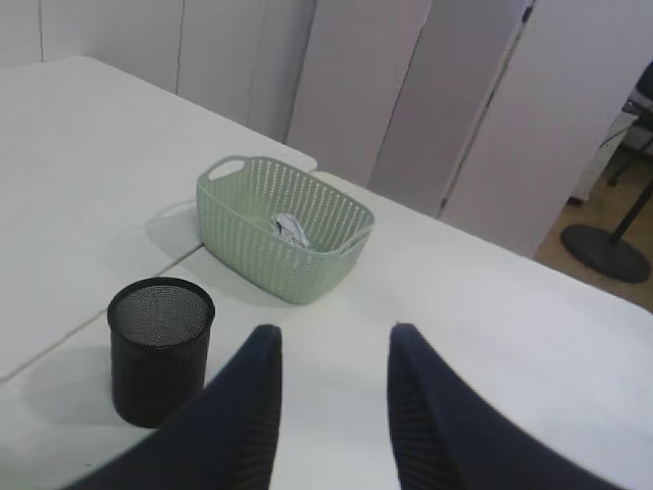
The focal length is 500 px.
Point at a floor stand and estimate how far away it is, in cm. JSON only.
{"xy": [607, 249], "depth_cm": 227.9}
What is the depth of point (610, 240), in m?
2.321
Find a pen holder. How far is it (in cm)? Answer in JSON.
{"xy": [160, 352], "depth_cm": 38.5}
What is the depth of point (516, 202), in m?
1.783
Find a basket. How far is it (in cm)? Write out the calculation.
Pixel: (277, 245)
Opposite edges: (197, 179), (350, 269)
Apparent size = sqrt((350 - 197)^2 + (269 - 179)^2) = 178 px
True size: about 21.6 cm
Distance = focal length * true size / apparent size = 500 * 21.6 / 178 = 60.7 cm
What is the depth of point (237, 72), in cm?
157.3
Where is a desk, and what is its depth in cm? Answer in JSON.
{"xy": [490, 337], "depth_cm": 63.5}
